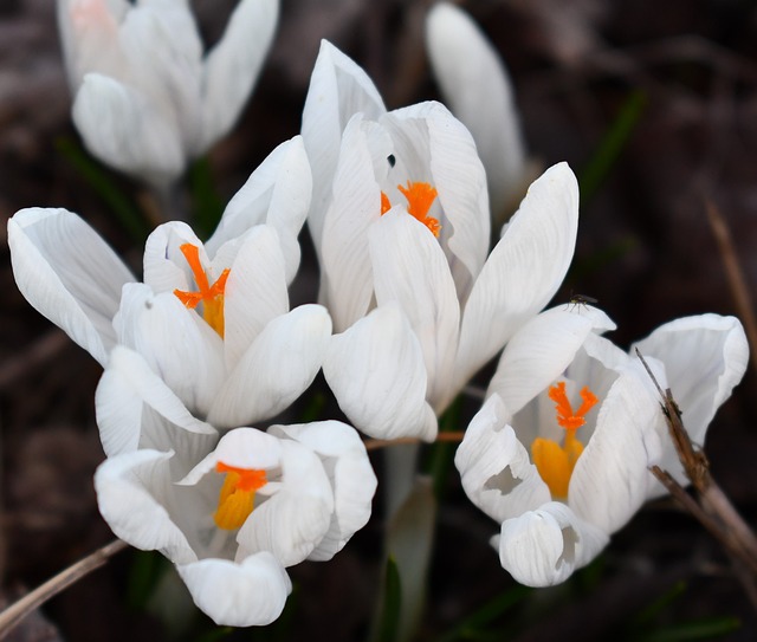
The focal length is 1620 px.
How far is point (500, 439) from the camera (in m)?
0.190
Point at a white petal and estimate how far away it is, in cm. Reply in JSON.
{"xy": [522, 270], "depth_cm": 19.4}
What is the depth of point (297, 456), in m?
0.181
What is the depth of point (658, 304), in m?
0.305
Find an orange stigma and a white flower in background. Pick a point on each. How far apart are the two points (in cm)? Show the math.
Orange stigma: at (570, 448), depth ≈ 20.5 cm
White flower in background: at (416, 252), depth ≈ 18.8 cm
Difference in the image plane ≈ 3.1 cm
Depth difference = 20.5 − 18.8 = 1.7 cm
Total distance = √(difference in the image plane² + depth difference²) = √(3.1² + 1.7²) = 3.5 cm
